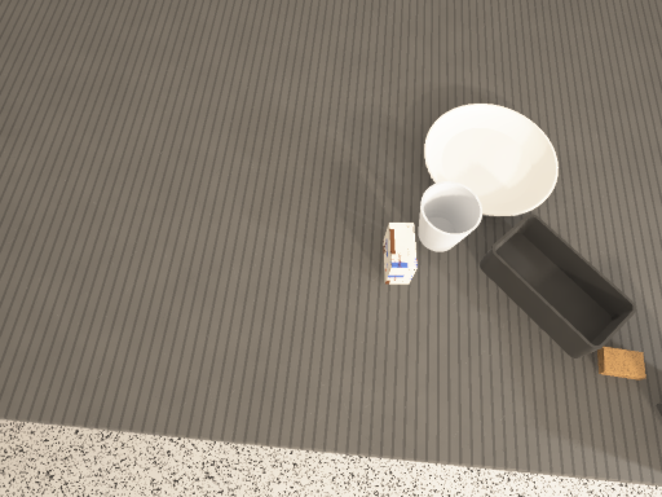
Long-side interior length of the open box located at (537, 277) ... 17 cm
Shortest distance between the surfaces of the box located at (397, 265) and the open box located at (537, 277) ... 10 cm
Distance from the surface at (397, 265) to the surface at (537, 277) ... 21 cm
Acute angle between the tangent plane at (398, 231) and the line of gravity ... 90°
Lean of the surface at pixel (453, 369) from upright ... 90°
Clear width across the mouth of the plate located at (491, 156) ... 19 cm
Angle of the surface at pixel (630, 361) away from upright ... 90°
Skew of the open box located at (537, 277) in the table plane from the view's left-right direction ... 49°
